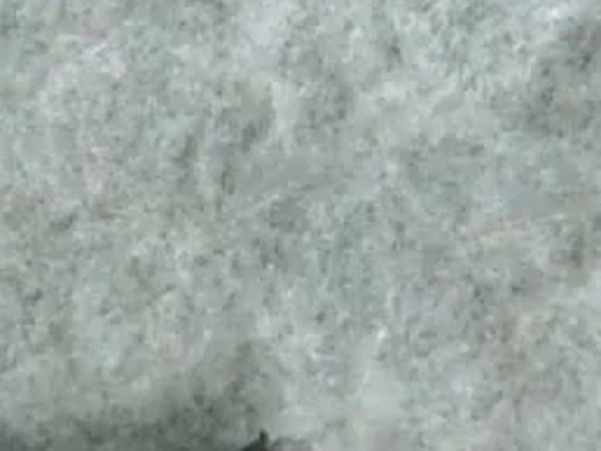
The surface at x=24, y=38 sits 146 millimeters from the camera.
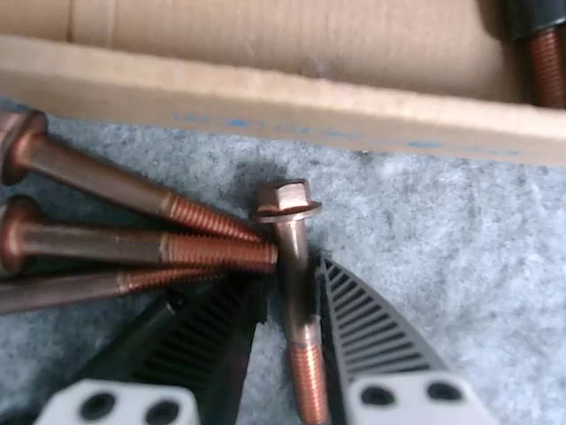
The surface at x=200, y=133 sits 115 millimeters from the camera.
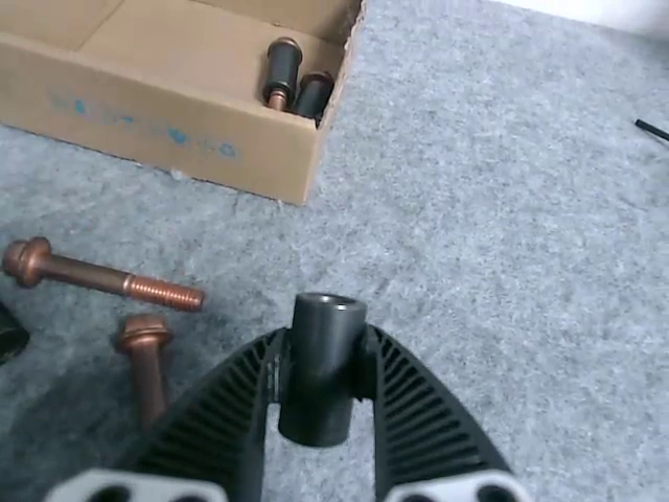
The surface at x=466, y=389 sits 195 millimeters from the camera.
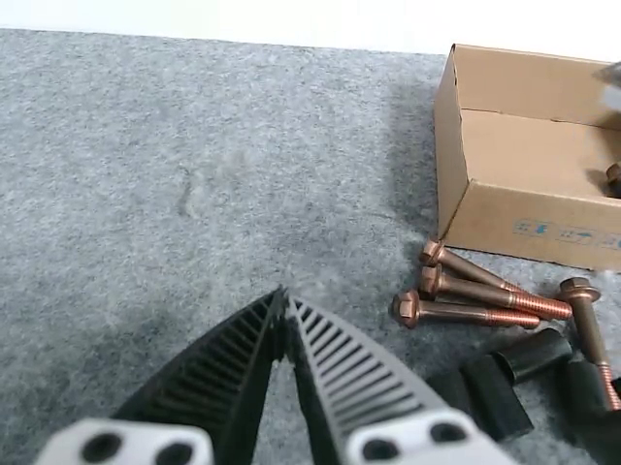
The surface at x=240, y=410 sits 85 millimeters from the camera.
